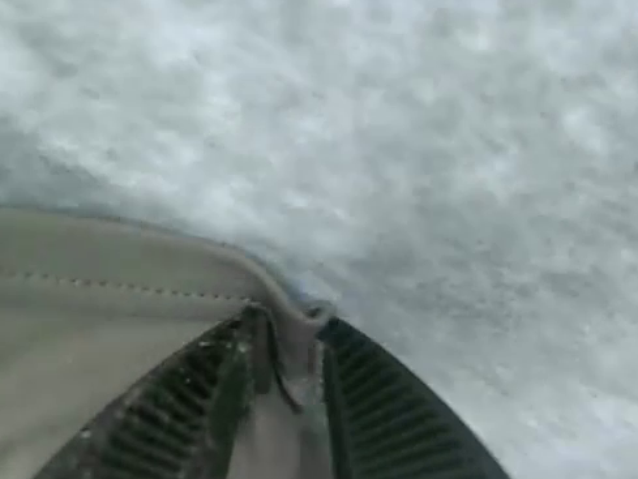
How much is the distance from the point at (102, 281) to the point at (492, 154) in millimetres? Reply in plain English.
The point at (492, 154) lies at a distance from the point at (102, 281) of about 83 mm.

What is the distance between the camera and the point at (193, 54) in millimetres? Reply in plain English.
In this image, the depth of the point at (193, 54) is roughly 100 mm.

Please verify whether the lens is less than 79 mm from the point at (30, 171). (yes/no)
no

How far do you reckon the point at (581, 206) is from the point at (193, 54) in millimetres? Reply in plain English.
In the real scene, the point at (581, 206) and the point at (193, 54) are separated by 72 mm, point to point.

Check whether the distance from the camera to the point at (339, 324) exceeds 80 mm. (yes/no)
yes

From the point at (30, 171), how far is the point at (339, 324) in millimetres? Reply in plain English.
From the point at (30, 171) to the point at (339, 324) it is 70 mm.

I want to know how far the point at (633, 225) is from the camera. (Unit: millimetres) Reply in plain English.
In camera coordinates, the point at (633, 225) has a depth of 108 mm.

